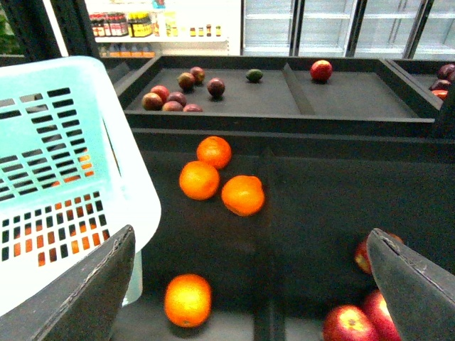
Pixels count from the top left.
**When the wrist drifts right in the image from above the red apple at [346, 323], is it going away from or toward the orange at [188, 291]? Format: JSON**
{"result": "away from"}

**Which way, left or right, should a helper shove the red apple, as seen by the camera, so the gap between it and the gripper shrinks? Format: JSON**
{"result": "left"}

